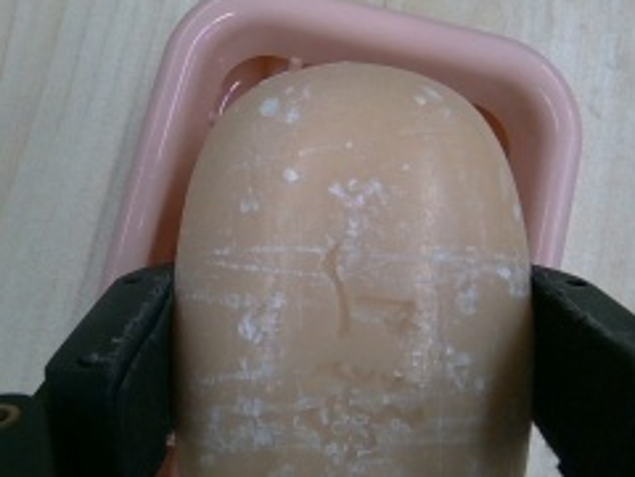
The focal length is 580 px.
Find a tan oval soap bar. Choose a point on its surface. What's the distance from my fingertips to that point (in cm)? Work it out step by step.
Where the fingertips would meet: at (345, 306), depth ≈ 11.4 cm
Tan oval soap bar: at (353, 263), depth ≈ 7.6 cm
Forward = object depth - fingertip depth = 7.6 - 11.4 = -3.8 cm
Right of the fingertips ≈ -0.2 cm
Down from the fingertips ≈ -0.8 cm
Total distance = √(forward² + right² + down²) = √((-3.8)² + (-0.2)² + (-0.8)²) = 3.9 cm
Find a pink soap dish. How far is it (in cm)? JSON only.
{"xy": [263, 30], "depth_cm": 11.8}
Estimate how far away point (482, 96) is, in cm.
12.2
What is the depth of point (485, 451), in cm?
7.8
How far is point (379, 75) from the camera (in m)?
0.086
